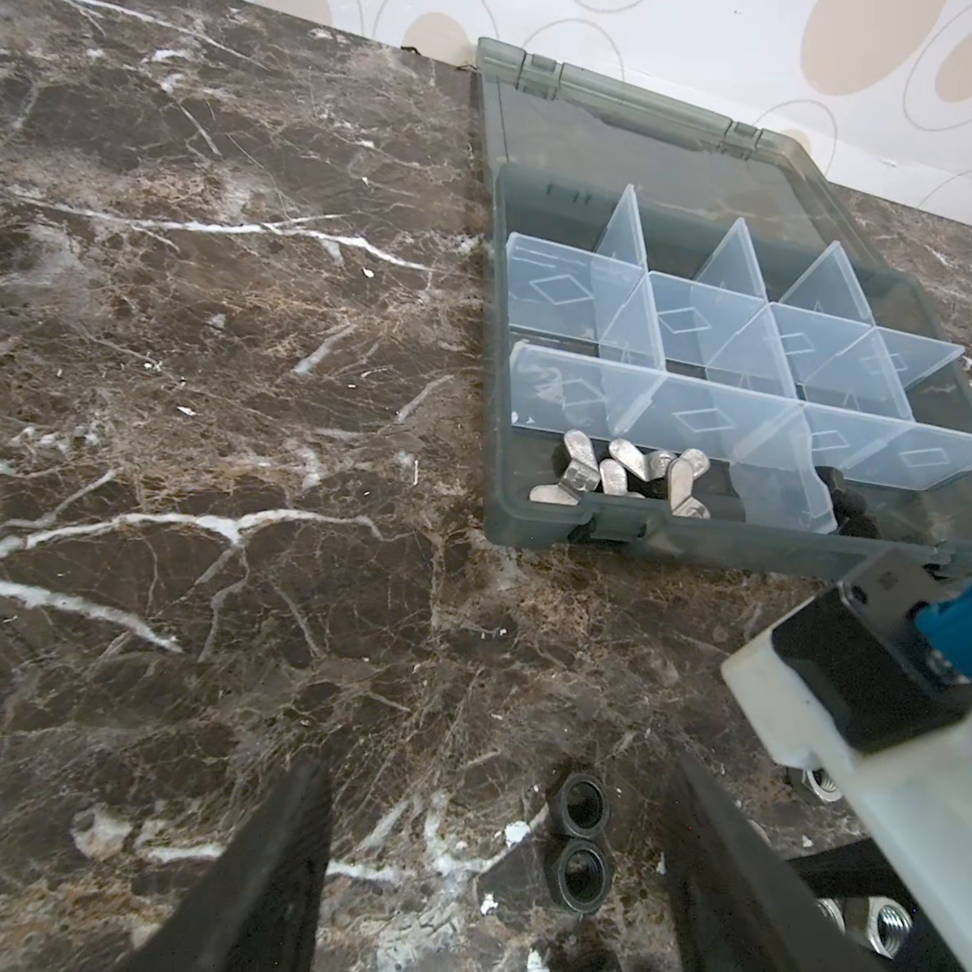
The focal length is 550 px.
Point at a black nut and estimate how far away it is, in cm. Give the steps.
Position in the image: (577, 862)
Endpoints: (545, 863), (610, 886)
Span in the image = √((610 - 545)² + (886 - 863)²) = 69 px
Physical span ≈ 2.5 cm
Depth = focal length × physical span / span in the image = 550 × 2.5 / 69 = 19.9 cm
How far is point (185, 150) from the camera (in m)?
0.31
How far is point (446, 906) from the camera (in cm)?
18.9
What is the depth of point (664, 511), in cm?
22.6
